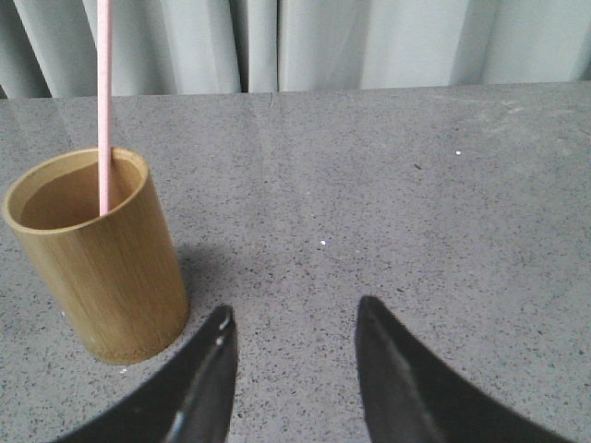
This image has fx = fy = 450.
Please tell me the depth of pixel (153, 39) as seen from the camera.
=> approx. 63.0 cm
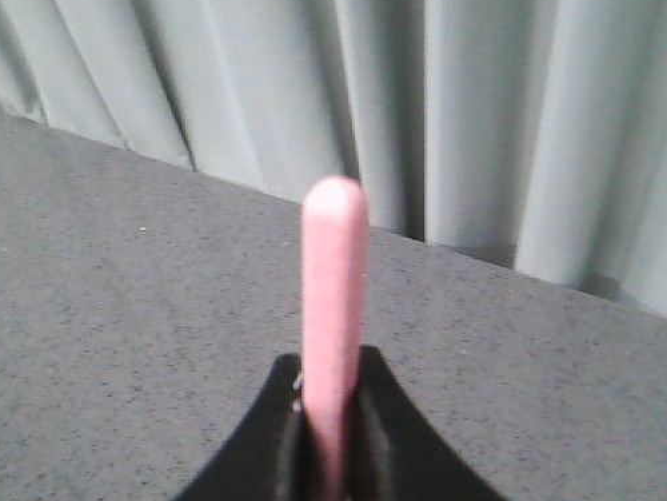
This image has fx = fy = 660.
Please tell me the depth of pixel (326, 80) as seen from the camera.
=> approx. 57.2 cm
